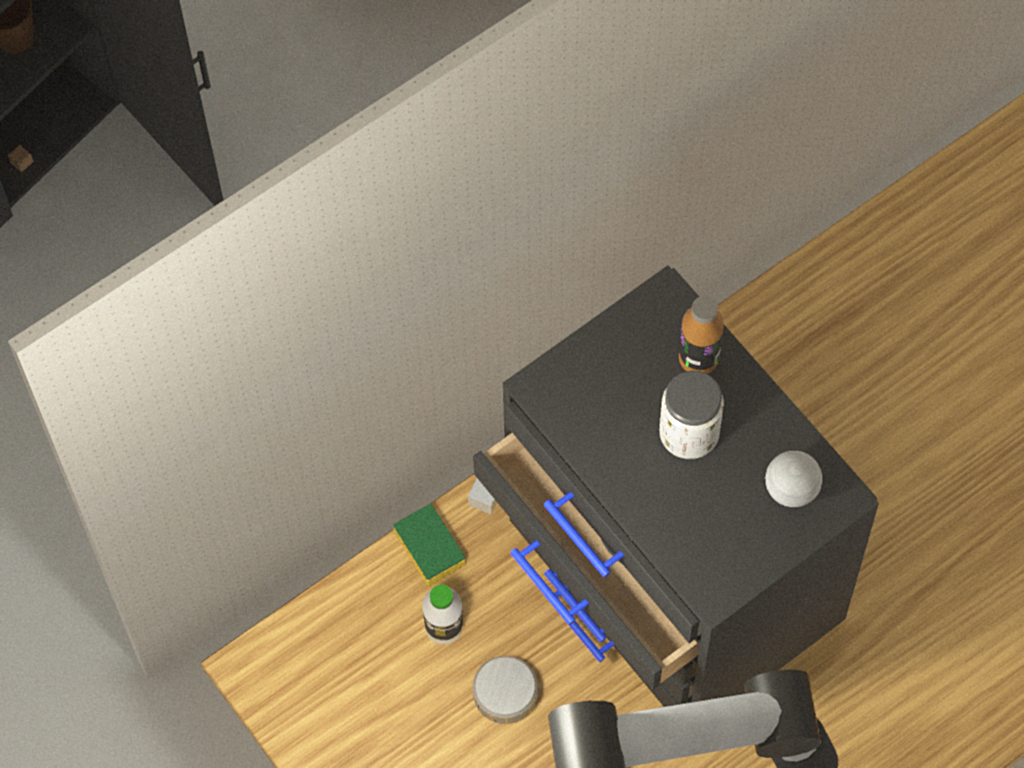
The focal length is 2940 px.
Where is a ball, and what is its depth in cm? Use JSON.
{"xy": [793, 478], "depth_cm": 345.4}
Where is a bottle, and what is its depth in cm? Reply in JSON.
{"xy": [701, 336], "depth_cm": 348.2}
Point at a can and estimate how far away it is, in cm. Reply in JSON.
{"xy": [505, 689], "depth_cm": 383.0}
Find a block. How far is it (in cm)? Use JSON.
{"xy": [481, 498], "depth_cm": 393.8}
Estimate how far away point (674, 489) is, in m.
3.520
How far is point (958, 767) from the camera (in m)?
3.818
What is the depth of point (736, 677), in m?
3.739
